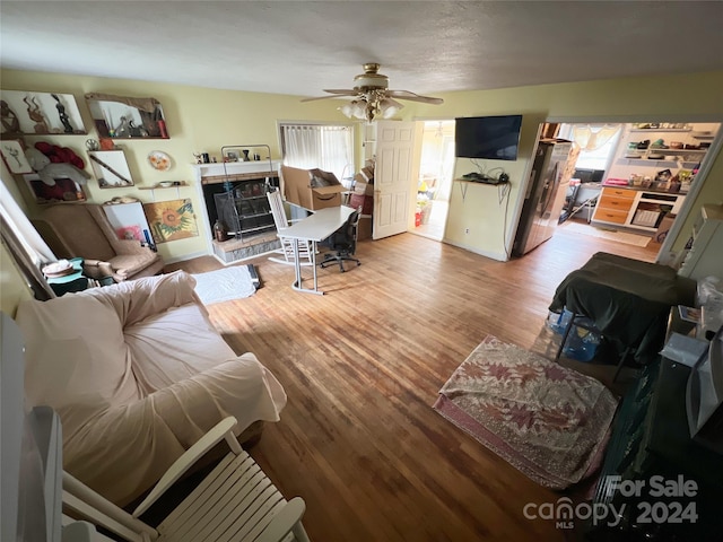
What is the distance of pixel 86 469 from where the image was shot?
1.09 meters

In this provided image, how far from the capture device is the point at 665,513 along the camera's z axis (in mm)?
1015

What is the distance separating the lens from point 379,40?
1707mm

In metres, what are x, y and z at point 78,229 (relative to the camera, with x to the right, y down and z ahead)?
(-3.21, -0.47, 3.19)

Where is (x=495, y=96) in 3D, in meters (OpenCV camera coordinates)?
(1.78, -2.32, 3.75)

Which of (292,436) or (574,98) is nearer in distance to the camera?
(292,436)

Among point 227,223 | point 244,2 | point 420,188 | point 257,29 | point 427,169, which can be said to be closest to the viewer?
point 244,2

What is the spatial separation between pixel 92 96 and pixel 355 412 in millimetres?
4290

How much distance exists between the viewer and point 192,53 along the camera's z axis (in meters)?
2.10

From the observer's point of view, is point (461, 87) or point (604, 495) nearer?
point (604, 495)

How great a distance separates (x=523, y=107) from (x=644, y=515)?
4.03 meters

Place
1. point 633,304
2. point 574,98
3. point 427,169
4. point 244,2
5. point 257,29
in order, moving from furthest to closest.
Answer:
point 427,169 → point 574,98 → point 633,304 → point 257,29 → point 244,2

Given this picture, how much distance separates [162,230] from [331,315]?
284 centimetres

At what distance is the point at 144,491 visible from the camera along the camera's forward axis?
1.26 m

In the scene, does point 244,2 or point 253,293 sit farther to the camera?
point 253,293

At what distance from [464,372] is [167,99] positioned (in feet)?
15.2

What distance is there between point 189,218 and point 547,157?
5.19 metres

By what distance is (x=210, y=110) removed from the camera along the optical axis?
3.84 metres

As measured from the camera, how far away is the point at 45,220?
300 cm

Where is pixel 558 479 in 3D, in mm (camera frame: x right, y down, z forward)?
(1147, 1213, 1639)

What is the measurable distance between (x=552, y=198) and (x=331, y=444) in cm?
477

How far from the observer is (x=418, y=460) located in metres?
1.74

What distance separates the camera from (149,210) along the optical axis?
12.4 ft
